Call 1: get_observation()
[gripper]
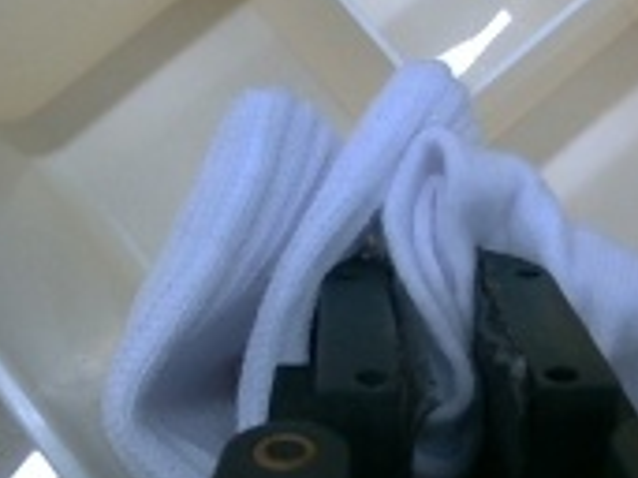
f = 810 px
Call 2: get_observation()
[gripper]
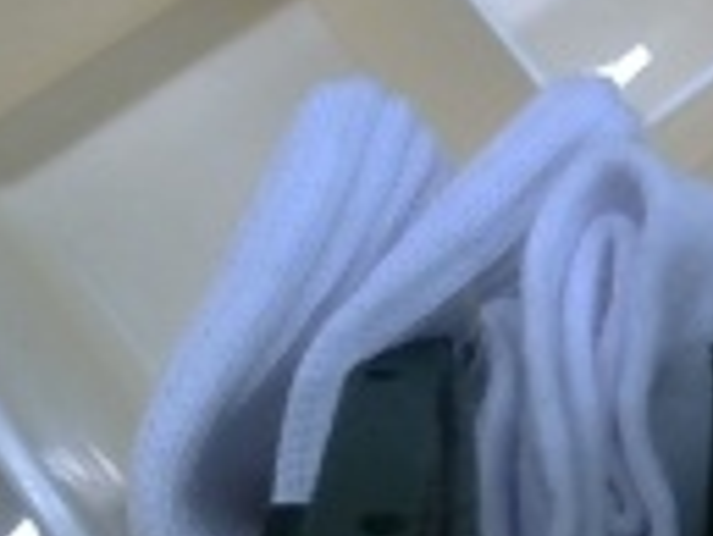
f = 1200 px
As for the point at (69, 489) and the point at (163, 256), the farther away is the point at (163, 256).
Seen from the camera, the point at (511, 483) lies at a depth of 0.089 metres.
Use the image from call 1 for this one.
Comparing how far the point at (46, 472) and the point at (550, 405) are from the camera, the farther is the point at (46, 472).
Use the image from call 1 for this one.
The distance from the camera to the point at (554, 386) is 0.070 metres.
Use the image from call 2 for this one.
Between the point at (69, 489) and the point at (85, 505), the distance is 0.003 metres.
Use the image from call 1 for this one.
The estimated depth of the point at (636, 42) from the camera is 0.158 metres.
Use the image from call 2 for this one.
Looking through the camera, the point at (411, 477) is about 0.076 metres away.
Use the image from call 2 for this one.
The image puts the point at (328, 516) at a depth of 0.073 metres.
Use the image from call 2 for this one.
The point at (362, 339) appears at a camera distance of 0.094 metres.
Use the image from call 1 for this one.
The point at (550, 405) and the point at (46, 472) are 0.117 metres apart.
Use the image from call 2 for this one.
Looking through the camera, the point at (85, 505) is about 0.094 metres away.
